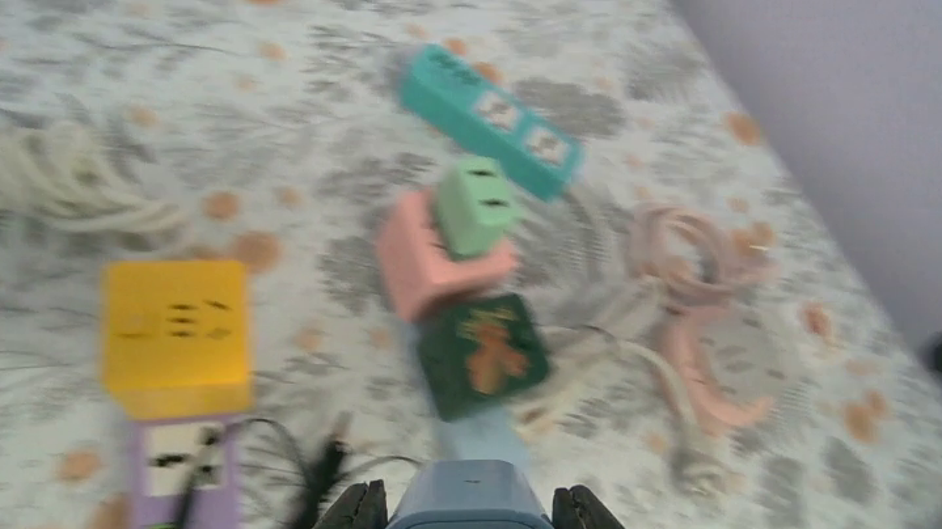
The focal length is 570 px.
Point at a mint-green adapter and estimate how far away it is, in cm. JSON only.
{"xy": [477, 206], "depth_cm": 28.6}
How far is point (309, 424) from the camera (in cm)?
34.1
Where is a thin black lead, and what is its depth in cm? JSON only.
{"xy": [317, 482], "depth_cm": 32.0}
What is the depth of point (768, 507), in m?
0.453
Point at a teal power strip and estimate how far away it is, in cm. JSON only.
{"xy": [491, 119], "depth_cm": 45.6}
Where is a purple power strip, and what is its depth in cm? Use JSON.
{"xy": [178, 523], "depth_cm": 26.8}
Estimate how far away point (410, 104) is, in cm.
46.3
